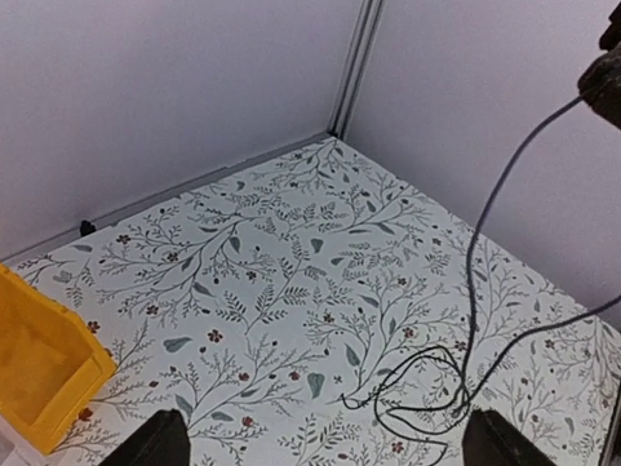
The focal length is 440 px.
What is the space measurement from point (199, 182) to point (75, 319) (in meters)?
0.379

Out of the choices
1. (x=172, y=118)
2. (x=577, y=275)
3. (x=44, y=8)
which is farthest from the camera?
(x=577, y=275)

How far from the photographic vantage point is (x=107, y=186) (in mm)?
581

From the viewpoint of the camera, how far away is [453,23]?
0.687 meters

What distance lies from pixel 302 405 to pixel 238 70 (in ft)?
1.596

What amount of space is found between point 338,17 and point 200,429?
2.270 feet

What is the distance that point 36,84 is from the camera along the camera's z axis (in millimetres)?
409

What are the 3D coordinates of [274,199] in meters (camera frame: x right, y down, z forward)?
(-0.057, -0.053, 0.694)

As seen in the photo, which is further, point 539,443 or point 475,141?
point 475,141

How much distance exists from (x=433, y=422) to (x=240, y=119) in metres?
0.545

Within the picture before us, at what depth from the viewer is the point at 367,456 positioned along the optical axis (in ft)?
1.358

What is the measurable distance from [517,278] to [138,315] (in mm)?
582

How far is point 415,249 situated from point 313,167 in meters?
0.244

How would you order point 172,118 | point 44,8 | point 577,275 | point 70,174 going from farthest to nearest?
point 577,275 → point 172,118 → point 70,174 → point 44,8

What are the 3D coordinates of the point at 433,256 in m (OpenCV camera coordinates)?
(0.193, 0.037, 0.675)

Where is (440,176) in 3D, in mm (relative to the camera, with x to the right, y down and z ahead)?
(256, -110, 833)

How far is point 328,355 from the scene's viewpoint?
0.500 metres

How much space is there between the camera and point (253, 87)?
0.688 m

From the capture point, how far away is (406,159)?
2.862 feet

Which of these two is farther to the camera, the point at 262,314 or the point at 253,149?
the point at 253,149

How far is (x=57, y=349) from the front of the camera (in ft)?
1.355

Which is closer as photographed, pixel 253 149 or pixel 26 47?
pixel 26 47

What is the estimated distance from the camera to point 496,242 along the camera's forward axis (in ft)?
2.640
